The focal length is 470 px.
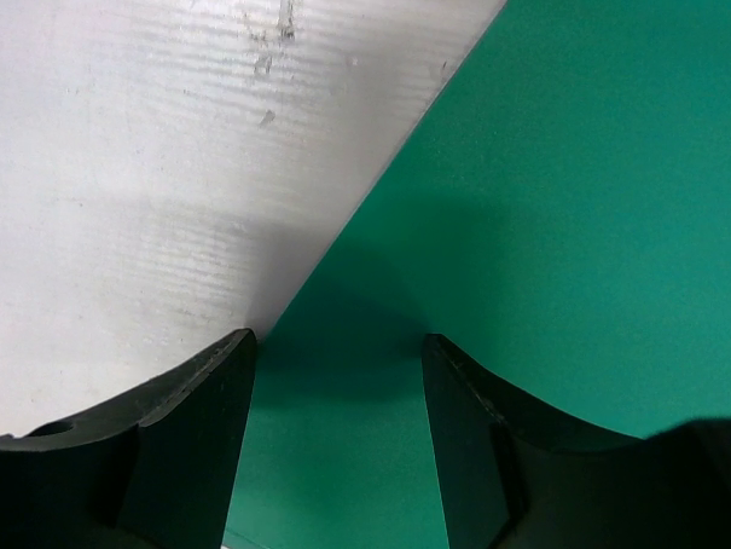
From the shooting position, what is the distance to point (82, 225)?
0.136m

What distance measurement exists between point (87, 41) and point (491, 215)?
116 mm

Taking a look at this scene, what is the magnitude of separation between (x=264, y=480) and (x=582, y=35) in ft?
0.550

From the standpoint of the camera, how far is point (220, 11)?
11.8 centimetres

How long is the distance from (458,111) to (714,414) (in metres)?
0.130

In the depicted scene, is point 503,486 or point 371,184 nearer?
point 503,486

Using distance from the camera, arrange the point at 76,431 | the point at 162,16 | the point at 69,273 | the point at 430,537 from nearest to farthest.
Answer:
the point at 76,431, the point at 162,16, the point at 69,273, the point at 430,537

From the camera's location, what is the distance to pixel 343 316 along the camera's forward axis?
14.5 centimetres

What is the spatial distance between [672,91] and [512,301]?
6.8cm

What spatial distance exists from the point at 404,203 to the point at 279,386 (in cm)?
7.1

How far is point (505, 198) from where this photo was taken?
0.133m

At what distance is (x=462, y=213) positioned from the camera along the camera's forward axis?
0.135m

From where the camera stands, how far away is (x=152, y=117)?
12.6cm

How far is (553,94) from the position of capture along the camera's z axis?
124 mm

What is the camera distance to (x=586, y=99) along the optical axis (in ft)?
0.407

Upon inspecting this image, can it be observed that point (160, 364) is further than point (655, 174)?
Yes

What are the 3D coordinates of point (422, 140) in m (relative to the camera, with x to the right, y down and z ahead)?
(0.015, -0.036, 0.128)

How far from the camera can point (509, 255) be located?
13.8 centimetres

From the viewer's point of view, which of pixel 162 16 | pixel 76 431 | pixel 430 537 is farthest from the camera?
pixel 430 537

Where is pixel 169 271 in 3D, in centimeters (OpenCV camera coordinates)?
(-5.9, -0.1, 14.1)

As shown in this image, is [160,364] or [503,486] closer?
[503,486]

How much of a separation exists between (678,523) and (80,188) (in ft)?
0.489

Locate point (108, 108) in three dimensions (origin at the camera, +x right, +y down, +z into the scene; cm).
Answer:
(-6.9, -4.4, 12.5)
